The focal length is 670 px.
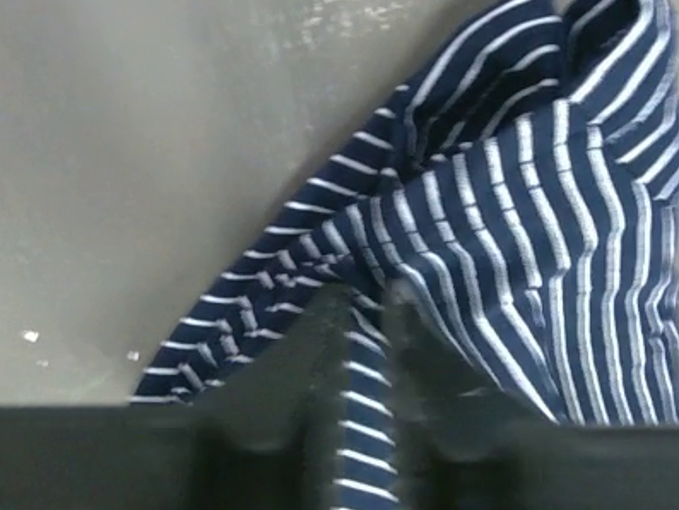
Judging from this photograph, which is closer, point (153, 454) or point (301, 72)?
point (153, 454)

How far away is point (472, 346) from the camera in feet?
0.483

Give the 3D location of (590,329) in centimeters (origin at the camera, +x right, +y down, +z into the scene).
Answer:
(5.9, 1.7, 15.6)

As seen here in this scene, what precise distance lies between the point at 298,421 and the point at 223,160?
76mm

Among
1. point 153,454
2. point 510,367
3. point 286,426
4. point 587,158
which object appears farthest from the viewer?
point 510,367

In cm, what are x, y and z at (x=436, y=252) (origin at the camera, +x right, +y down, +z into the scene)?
(2.0, -0.1, 13.9)

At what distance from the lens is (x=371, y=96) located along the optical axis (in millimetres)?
142

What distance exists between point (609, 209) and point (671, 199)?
0.058ft

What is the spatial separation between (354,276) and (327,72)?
43mm

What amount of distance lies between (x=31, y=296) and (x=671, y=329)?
151mm

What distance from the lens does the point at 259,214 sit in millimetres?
146

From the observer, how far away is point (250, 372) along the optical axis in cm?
9.5

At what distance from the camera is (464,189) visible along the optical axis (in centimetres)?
13.1

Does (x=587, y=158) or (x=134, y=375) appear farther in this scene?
(x=134, y=375)

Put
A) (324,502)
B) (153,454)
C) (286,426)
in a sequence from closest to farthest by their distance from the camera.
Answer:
1. (153,454)
2. (286,426)
3. (324,502)

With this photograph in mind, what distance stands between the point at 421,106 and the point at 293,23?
32 mm

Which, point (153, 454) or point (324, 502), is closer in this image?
point (153, 454)

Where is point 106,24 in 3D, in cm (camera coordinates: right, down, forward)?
(-4.3, -4.2, 12.0)

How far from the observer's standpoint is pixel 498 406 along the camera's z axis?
80 mm

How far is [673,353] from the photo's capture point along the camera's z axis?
0.172 meters

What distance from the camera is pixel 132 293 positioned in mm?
144

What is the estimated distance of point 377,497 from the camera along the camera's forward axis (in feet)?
0.543
